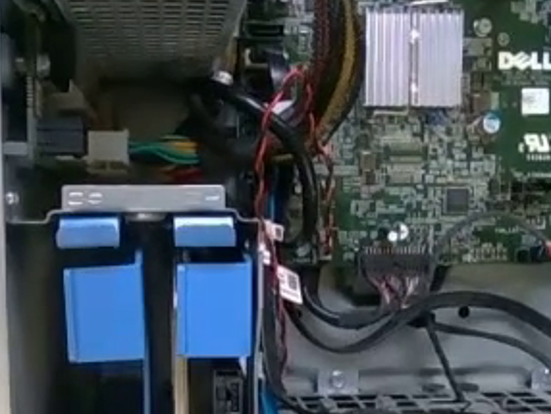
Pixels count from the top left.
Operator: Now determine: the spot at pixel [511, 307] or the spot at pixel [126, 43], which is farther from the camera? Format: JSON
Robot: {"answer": "spot at pixel [511, 307]"}
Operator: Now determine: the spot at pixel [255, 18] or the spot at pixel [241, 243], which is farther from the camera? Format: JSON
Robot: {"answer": "spot at pixel [255, 18]"}
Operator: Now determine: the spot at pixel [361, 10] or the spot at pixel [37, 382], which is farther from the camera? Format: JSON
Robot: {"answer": "spot at pixel [361, 10]"}
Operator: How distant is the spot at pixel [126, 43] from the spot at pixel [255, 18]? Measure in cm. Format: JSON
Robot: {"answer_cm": 9.8}
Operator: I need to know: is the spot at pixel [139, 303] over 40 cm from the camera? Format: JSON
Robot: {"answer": false}
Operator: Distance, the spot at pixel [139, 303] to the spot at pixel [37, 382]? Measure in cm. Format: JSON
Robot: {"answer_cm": 5.9}
